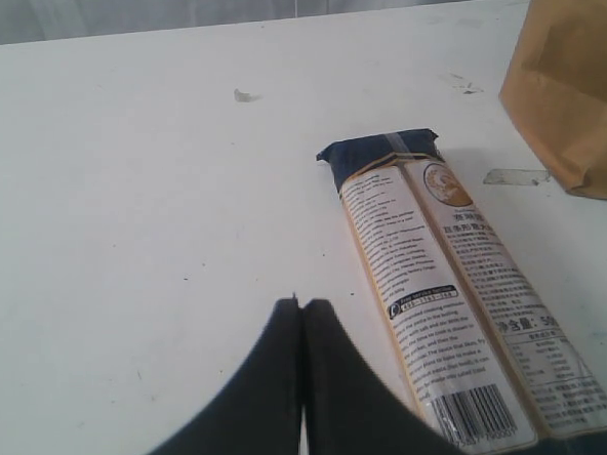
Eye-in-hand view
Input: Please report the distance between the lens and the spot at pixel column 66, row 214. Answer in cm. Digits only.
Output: 37.8
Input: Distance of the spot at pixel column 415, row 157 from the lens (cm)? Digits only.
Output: 35.8
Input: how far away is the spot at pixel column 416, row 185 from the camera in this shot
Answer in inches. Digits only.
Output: 13.2
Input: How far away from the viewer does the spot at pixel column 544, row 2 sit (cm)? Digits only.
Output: 36.4
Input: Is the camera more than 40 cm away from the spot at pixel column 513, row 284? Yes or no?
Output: no
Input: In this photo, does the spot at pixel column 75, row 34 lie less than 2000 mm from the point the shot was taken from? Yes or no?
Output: yes
